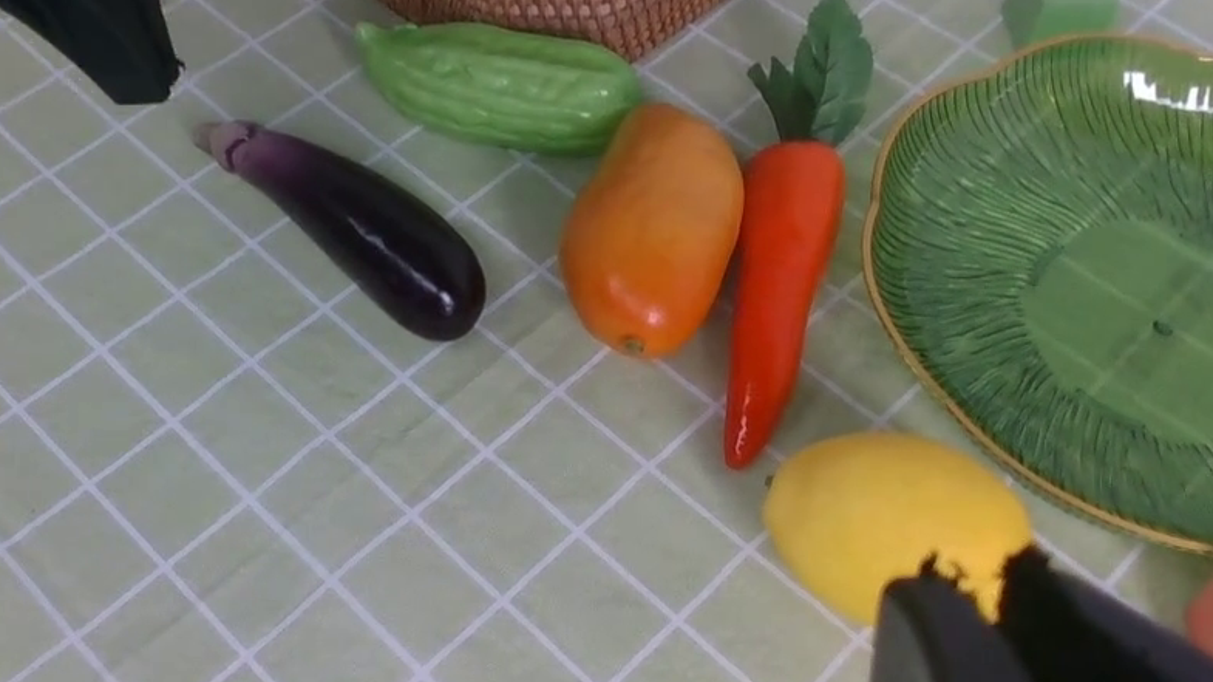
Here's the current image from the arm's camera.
A bar sliding in from the left side of the image would reach which one last, the eggplant or the lemon? Answer: the lemon
If the carrot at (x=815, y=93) is handed over to where the eggplant sits, which way does it travel in the image, left or right? Answer: left
Suppose the picture is drawn on a screen starting at its bottom row. Which shows up first, the eggplant or the lemon? Answer: the lemon
